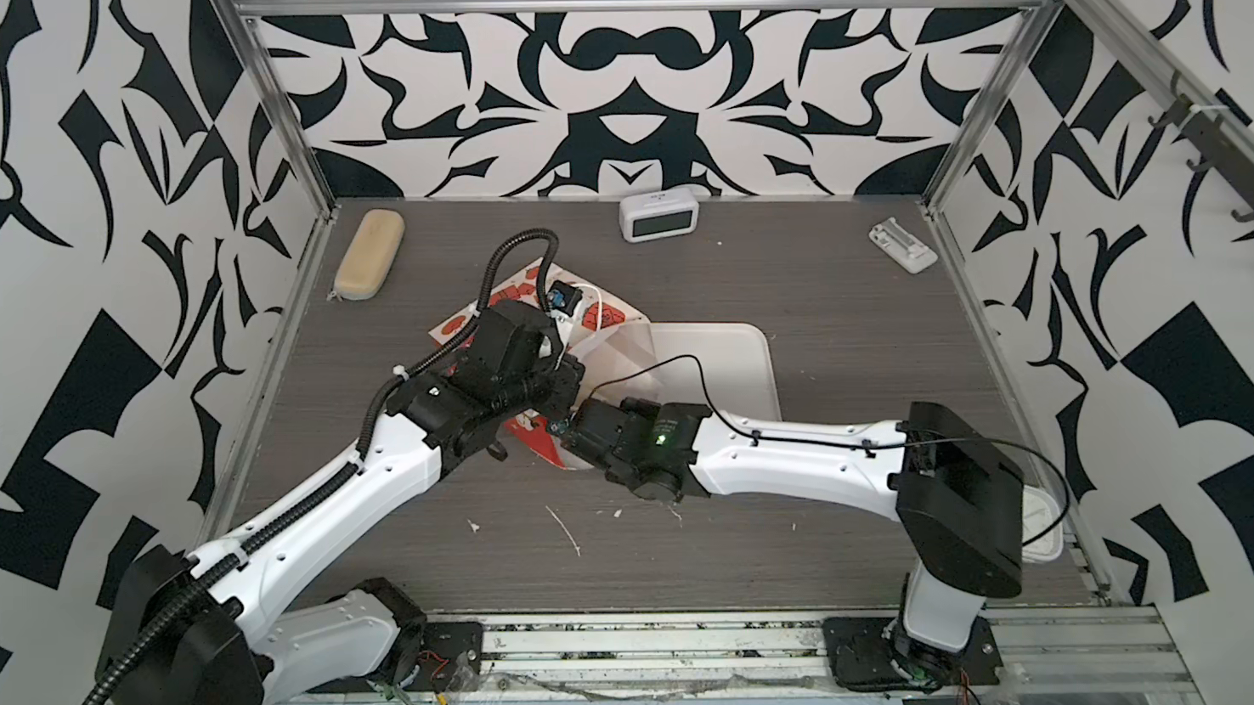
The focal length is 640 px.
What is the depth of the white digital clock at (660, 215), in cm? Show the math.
Endpoints: (618, 221), (702, 209)
Real size ~ 15.2 cm
Apparent size = sqrt((702 - 618)**2 + (221 - 209)**2) = 85 px
Depth = focal length * real size / apparent size = 640 * 15.2 / 85 = 114.4 cm
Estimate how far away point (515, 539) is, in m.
0.85
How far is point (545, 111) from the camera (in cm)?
113.7
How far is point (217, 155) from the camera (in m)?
0.95
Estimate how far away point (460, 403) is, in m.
0.56
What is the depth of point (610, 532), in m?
0.85
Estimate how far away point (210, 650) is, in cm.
38.2
